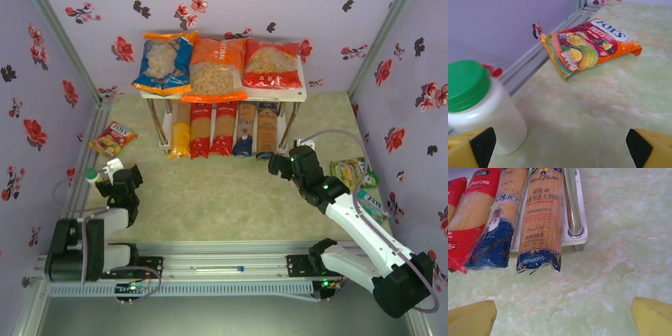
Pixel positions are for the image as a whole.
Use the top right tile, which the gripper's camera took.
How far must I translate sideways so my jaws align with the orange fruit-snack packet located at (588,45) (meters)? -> Right by 0.044 m.
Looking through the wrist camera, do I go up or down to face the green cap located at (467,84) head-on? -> Up.
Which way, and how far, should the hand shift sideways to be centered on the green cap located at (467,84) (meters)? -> Left by 0.063 m.
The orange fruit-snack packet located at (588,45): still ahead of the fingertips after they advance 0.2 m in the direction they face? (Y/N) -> N.
